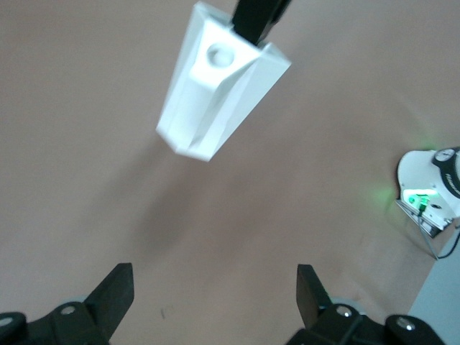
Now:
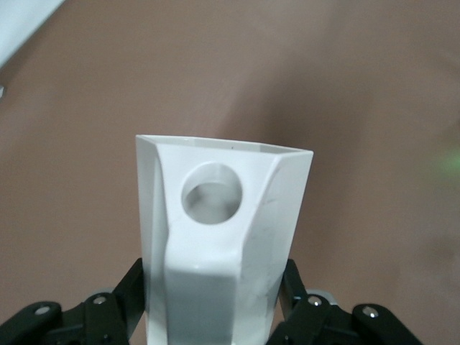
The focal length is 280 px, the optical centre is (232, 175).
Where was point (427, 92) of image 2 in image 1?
[369, 123]
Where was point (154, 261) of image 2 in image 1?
moved
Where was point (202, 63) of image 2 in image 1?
[163, 43]
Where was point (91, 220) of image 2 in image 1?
[18, 161]
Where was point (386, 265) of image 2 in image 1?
[280, 265]
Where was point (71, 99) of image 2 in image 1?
[24, 44]
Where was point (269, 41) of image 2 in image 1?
hidden
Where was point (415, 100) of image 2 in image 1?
[356, 128]
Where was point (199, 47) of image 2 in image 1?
[165, 26]
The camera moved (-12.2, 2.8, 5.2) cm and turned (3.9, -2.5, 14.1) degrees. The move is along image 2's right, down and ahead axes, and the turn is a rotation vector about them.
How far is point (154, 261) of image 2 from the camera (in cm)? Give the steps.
In image 1: it moved, so can't triangulate
Estimated depth ≈ 11.7 cm
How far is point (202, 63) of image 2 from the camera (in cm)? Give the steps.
In image 1: (163, 43)
Lens distortion: small
With the camera's turn undone = (163, 43) rotated by (-3.9, 2.5, -14.1) degrees = (151, 85)
Disparity in x = 151 - 202 = -51 px
Pixels from centre = 151 - 232 = -81 px
Depth = (focal length · move right - pixels from centre · move ahead) / disparity = (280 · (-12.2) - (-81) · 5.2) / (-51) = (-3416 - (-421.2)) / (-51) = -2994.8 / (-51) = 58.7 cm
